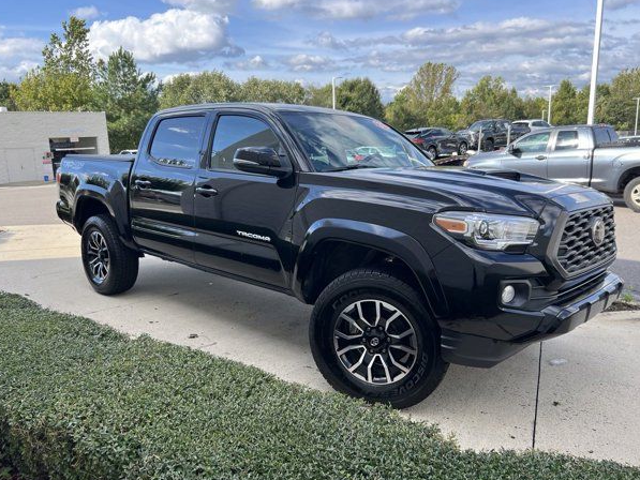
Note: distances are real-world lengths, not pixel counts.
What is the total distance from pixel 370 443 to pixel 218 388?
886 mm

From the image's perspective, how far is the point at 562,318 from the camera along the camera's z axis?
9.57 ft

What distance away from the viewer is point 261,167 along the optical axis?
150 inches

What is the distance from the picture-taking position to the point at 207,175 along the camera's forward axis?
447cm

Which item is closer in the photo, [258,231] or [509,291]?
[509,291]

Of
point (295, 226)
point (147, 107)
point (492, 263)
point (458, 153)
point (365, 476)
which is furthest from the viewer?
point (147, 107)

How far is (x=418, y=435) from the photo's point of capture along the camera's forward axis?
7.89 ft

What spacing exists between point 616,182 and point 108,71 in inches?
2154

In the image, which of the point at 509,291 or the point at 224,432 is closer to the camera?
the point at 224,432

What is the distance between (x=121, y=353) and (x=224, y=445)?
1.30 metres

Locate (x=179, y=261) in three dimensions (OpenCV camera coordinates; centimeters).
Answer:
(-129, 20, 502)

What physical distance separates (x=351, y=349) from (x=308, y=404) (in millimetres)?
830

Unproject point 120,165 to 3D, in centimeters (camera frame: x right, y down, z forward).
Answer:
(-201, -75, 551)

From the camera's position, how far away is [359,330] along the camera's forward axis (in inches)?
133

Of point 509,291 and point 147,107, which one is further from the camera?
point 147,107

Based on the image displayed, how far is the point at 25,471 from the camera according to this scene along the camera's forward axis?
2706 mm

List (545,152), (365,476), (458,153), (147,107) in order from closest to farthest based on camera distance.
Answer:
(365,476)
(545,152)
(458,153)
(147,107)

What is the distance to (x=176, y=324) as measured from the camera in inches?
205

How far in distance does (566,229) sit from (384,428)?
1567mm

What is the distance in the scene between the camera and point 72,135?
1473 inches

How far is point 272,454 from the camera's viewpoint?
2210mm

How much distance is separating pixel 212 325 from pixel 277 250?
1.61m

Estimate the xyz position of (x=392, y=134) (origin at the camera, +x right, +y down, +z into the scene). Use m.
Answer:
(0.65, -0.95, 4.93)
